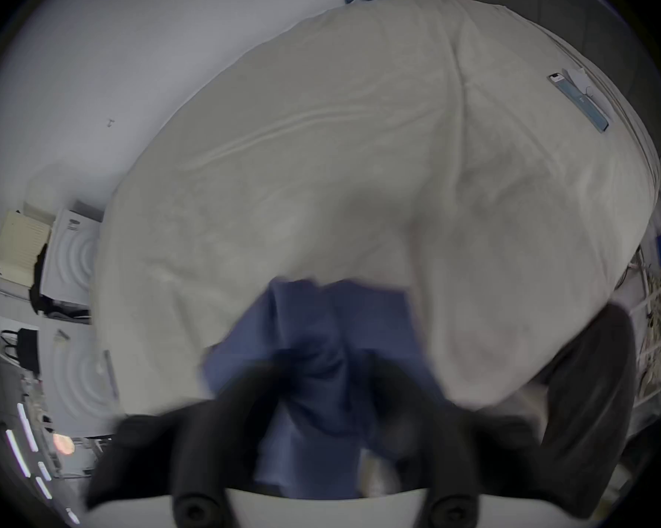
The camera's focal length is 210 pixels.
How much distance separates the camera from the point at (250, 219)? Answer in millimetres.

221mm.

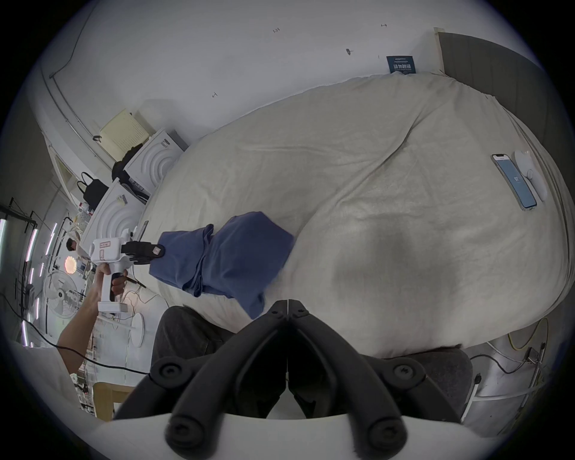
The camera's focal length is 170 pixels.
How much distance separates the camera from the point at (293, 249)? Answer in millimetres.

273mm.

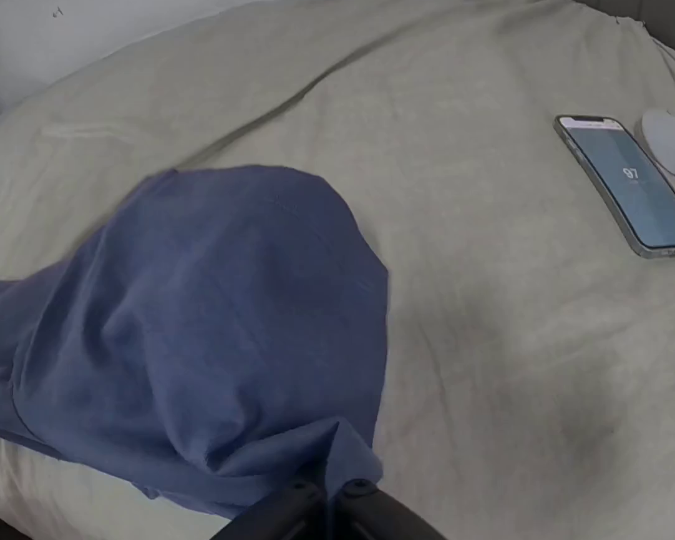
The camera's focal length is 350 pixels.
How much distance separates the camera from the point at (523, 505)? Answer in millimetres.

107mm.

